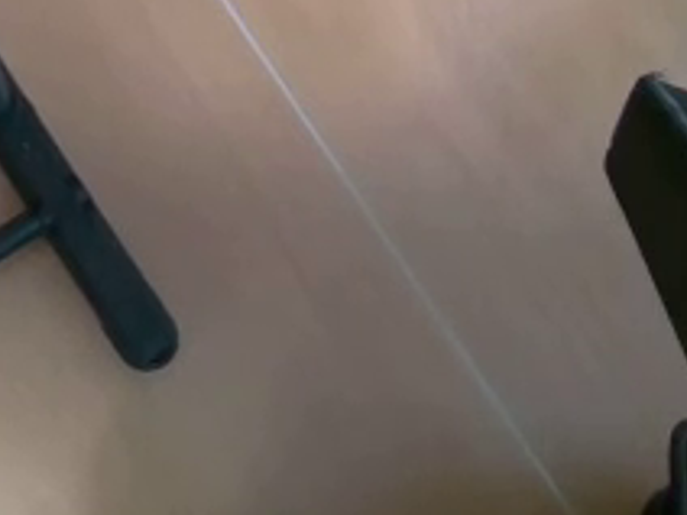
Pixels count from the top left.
- depth of pixel (426, 412): 29 in
- true distance pixel (685, 53) to pixel (254, 157): 13 in
- straight-line distance pixel (487, 225) to pixel (422, 202): 2 in
